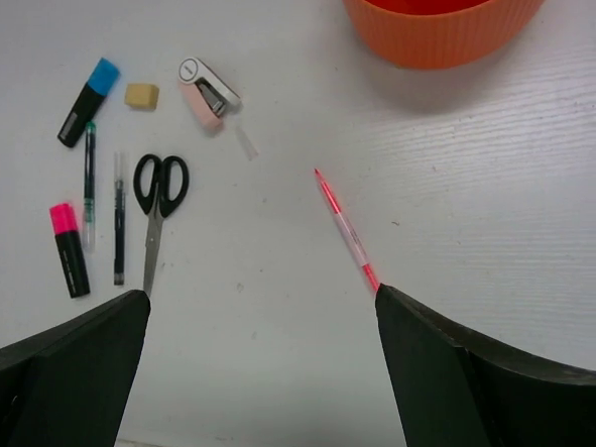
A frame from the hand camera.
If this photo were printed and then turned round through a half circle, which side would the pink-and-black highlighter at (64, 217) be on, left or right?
Right
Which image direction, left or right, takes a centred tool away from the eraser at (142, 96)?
Right
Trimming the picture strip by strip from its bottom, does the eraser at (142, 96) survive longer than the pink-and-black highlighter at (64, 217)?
Yes
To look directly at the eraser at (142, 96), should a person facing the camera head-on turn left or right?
Right
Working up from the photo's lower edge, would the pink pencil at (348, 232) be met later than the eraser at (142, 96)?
No
